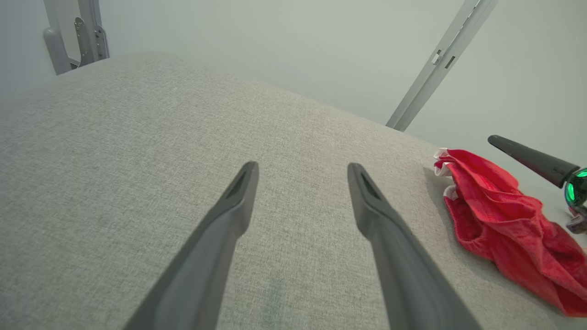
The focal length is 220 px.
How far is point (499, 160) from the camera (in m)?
0.755
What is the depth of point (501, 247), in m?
0.208
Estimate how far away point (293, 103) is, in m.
0.371
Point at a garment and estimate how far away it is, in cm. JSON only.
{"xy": [500, 215], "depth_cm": 20.7}
